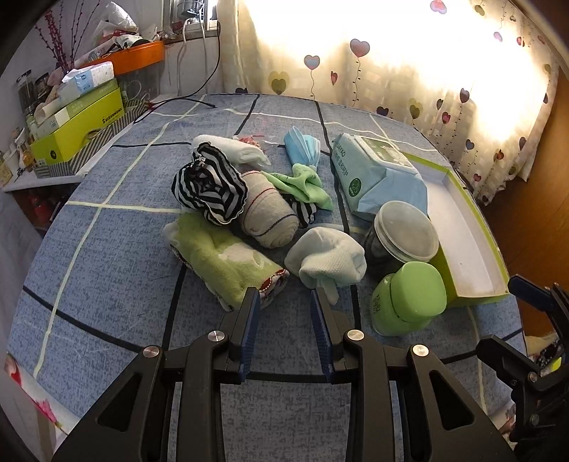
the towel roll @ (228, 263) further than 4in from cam Yes.
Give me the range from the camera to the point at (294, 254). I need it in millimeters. Approx. 191mm.
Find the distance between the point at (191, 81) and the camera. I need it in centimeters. Approx. 55.7cm.
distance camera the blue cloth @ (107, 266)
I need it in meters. Approx. 0.179m.
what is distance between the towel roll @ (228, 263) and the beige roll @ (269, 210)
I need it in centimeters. Approx. 6.0cm.
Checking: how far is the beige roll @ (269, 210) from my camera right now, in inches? Approx. 7.6in.
